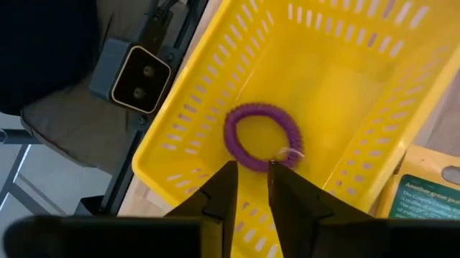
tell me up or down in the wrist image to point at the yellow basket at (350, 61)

up

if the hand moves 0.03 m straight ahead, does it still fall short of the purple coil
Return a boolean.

true

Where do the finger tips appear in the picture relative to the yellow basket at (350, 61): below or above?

below

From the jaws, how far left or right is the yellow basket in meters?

right: 0.070 m

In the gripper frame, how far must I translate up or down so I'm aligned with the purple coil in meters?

up: 0.010 m

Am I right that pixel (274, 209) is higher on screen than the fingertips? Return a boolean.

false

